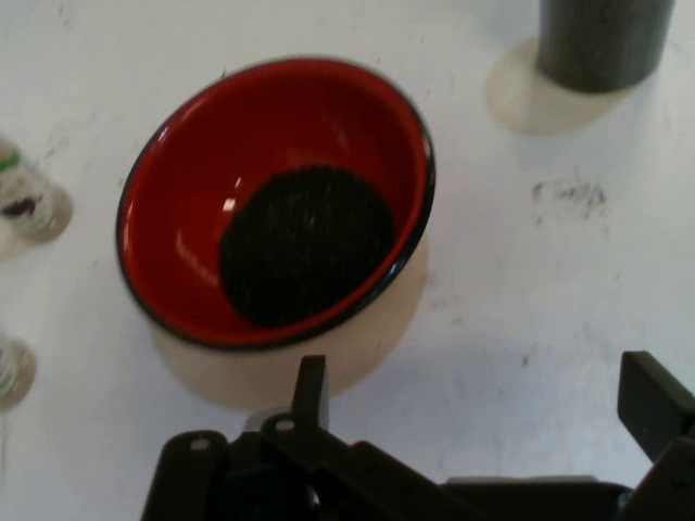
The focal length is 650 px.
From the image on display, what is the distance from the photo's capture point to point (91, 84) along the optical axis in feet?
1.529

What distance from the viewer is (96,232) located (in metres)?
0.405

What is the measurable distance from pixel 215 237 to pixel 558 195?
18.5 cm

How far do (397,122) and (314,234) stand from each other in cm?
7.5

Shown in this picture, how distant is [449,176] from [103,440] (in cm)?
22.8

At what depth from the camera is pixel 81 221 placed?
41.3 cm

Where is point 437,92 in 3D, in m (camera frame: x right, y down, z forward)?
(0.052, -0.097, 0.382)

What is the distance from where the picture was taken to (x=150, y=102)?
0.442 metres

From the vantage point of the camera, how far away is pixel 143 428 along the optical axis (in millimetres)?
338

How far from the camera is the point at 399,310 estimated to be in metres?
0.329

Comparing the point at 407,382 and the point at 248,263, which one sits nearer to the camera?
the point at 407,382

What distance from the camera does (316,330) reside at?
27.2 centimetres

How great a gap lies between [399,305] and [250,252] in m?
0.087

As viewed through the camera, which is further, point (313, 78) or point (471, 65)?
point (471, 65)

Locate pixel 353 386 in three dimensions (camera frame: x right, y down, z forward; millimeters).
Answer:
(3, 61, 317)

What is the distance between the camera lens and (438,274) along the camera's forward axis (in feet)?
1.089

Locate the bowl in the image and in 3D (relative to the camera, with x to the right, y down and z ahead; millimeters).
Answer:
[276,206], at (-40, -30, 362)
